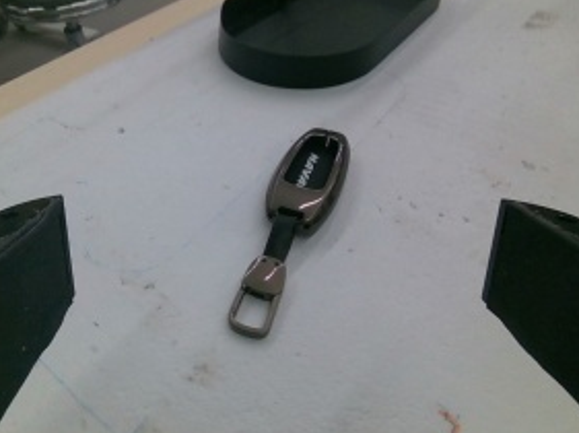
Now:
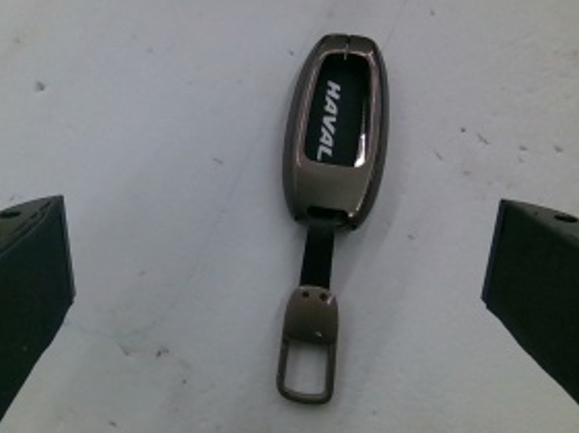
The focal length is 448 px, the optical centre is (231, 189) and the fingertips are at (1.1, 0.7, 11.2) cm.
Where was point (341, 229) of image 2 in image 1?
[299, 230]
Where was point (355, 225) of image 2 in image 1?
[309, 229]
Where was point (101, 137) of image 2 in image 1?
[151, 161]
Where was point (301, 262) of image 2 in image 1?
[265, 243]
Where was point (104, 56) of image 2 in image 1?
[169, 123]
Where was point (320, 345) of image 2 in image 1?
[267, 298]
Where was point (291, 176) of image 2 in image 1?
[272, 189]
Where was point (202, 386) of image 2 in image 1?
[172, 313]
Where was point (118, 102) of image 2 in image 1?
[169, 146]
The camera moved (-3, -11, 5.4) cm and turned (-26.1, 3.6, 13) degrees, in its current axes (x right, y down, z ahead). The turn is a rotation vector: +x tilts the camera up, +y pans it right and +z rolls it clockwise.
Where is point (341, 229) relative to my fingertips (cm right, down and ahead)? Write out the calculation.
In image 1: (299, 230)
Lens distortion: small
With the camera's turn undone = (299, 230) rotated by (26.1, -3.6, -13) degrees = (258, 6)
Parallax in y = 6 - 229 = -223 px
Pixels from centre = 6 - 189 = -183 px
Depth = (focal length * move down - pixels from centre * move ahead) / parallax = (448 * (-11) - (-183) * 5.4) / (-223) = (-4928 - (-988.2)) / (-223) = -3939.8 / (-223) = 17.7 cm
Right of the camera = (x - centre x) * depth / focal length = (341 - 231) * 17.7 / 448 = 4.3 cm
Down from the camera = (y - centre y) * depth / focal length = (229 - 189) * 17.7 / 448 = 1.6 cm
From the fingertips = (right, down, depth) - fingertips = (4.3, 1.6, 17.7) - (1.1, 0.7, 11.2) = (3.2, 0.9, 6.5) cm
Between the fingers? no
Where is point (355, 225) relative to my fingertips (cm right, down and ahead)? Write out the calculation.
In image 1: (309, 229)
Lens distortion: small
With the camera's turn undone = (309, 229) rotated by (26.1, -3.6, -13) degrees = (268, 2)
Parallax in y = 2 - 225 = -223 px
Pixels from centre = 2 - 189 = -187 px
Depth = (focal length * move down - pixels from centre * move ahead) / parallax = (448 * (-11) - (-187) * 5.4) / (-223) = (-4928 - (-1009.8)) / (-223) = -3918.2 / (-223) = 17.6 cm
Right of the camera = (x - centre x) * depth / focal length = (355 - 231) * 17.6 / 448 = 4.9 cm
Down from the camera = (y - centre y) * depth / focal length = (225 - 189) * 17.6 / 448 = 1.4 cm
From the fingertips = (right, down, depth) - fingertips = (4.9, 1.4, 17.6) - (1.1, 0.7, 11.2) = (3.8, 0.7, 6.4) cm
Between the fingers? no
